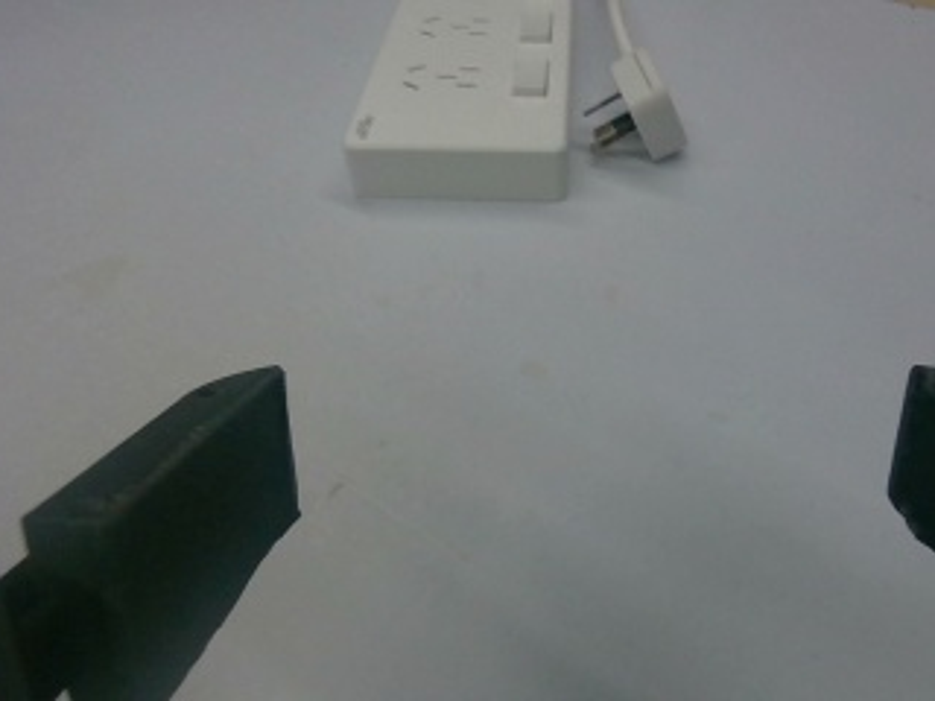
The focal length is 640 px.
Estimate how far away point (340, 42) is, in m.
0.34
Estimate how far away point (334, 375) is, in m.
0.20
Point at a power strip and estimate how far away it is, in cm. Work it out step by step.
Pixel: (457, 135)
Edges: (360, 99), (568, 99)
Apparent size = 568 - 360 = 208 px
Real size: about 8.6 cm
Distance = focal length * real size / apparent size = 640 * 8.6 / 208 = 26.5 cm
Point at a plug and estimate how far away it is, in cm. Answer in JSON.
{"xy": [650, 121], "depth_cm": 24.9}
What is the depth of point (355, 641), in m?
0.15
